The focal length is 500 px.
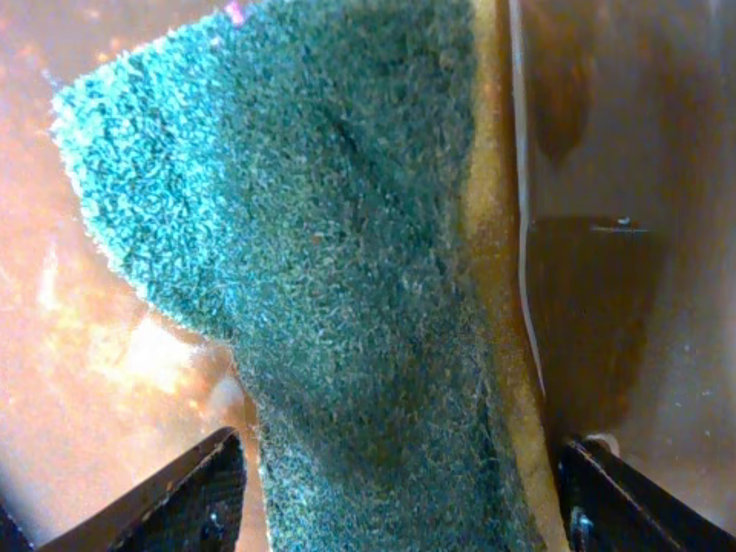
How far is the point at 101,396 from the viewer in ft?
0.353

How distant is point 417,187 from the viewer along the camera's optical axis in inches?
3.14

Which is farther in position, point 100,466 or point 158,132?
point 100,466

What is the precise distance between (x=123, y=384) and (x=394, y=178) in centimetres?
7.1

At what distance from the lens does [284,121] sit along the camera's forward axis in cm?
7.9

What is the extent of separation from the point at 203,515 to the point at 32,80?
0.077 meters

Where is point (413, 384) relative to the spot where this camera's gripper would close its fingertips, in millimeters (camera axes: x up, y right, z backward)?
(15, 3, 6)

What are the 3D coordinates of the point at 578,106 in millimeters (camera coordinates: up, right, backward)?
(25, 32, -72)

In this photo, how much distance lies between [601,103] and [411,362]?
2.03 inches

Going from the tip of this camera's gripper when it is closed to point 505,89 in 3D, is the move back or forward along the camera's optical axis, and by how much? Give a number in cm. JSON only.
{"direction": "back", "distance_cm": 2.1}

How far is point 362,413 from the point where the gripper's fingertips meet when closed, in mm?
12

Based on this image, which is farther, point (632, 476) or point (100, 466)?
point (100, 466)

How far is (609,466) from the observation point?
7.3 centimetres

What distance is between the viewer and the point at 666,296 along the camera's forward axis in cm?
8.0

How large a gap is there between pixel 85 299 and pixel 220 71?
0.174 ft

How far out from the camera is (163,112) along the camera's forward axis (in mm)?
82

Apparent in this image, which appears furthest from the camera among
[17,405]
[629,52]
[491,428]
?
[17,405]

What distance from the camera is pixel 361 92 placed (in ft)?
0.251

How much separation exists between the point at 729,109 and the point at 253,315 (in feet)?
0.270

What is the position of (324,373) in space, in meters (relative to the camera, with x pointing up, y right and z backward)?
(-0.017, -0.008, -0.090)

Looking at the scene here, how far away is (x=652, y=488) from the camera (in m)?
0.066

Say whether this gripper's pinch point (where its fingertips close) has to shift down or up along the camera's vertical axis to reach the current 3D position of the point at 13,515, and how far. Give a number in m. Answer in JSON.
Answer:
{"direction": "down", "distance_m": 0.024}

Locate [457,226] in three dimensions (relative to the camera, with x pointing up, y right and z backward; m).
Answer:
(0.008, 0.015, -0.081)

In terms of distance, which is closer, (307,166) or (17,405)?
(307,166)

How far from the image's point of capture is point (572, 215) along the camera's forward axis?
0.078 metres

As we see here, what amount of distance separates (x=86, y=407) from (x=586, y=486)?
100 millimetres

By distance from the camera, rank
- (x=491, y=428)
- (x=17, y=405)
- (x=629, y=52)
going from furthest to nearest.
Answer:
1. (x=17, y=405)
2. (x=491, y=428)
3. (x=629, y=52)
